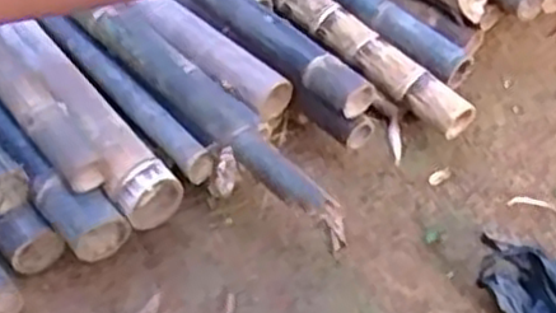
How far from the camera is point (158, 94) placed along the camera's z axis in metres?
1.472

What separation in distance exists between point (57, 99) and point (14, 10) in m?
1.059

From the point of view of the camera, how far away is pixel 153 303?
1.393 m

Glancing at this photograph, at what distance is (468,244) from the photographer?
1.476 meters

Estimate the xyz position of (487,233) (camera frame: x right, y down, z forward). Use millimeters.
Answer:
(352, 129, 1496)

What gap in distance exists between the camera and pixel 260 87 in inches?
60.60

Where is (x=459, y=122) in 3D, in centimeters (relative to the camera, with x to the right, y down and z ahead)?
(31.8, -5.9, 155.6)

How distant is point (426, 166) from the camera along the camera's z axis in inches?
62.54

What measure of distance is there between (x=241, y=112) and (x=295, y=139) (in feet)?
0.559

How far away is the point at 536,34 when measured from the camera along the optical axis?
5.848ft

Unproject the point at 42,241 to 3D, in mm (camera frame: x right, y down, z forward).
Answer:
(-366, 131, 1405)

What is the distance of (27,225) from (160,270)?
8.64 inches

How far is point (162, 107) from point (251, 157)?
18.8 centimetres

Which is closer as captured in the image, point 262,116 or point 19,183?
point 19,183

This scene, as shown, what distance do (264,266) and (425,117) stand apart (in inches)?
15.25

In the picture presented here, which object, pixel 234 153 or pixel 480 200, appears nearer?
pixel 234 153

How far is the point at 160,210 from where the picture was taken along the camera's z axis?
4.686 ft

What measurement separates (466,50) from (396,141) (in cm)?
21.8

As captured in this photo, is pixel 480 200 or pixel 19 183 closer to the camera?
pixel 19 183

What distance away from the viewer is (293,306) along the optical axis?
4.487ft

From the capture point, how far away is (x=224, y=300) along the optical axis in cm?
139.2
